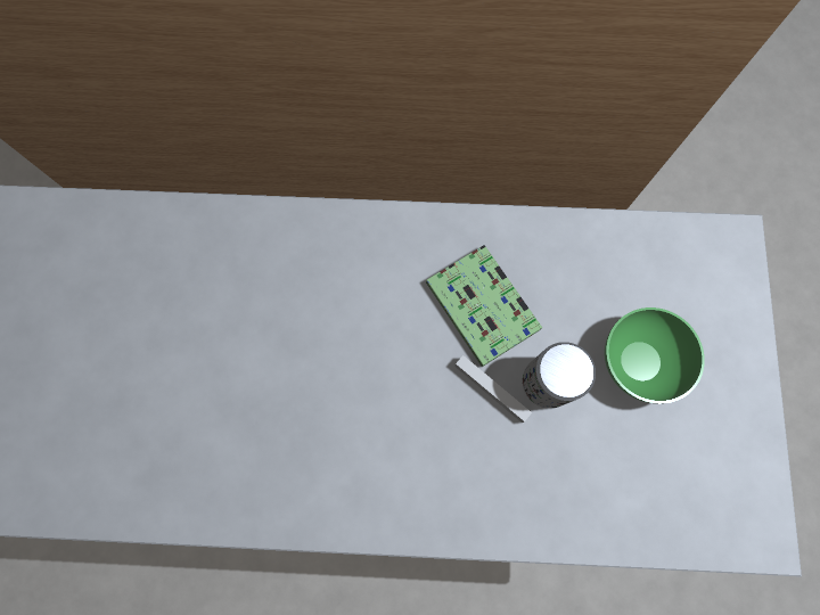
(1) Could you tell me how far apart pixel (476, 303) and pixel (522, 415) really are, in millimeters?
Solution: 169 mm
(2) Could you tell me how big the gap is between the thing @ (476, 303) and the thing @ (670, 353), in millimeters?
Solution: 87 mm
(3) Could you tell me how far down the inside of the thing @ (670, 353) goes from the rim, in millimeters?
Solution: 54 mm
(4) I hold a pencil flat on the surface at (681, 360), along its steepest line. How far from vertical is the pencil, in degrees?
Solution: 39°
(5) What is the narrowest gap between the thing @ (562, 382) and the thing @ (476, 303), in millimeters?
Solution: 31 mm
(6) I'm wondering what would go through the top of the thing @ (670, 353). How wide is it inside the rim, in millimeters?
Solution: 123 mm
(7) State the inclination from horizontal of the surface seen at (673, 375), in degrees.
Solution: 46°
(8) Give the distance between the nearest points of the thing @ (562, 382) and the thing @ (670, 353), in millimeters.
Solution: 33 mm
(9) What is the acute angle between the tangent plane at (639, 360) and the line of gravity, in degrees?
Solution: 90°
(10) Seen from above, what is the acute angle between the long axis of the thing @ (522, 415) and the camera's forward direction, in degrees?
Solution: 47°
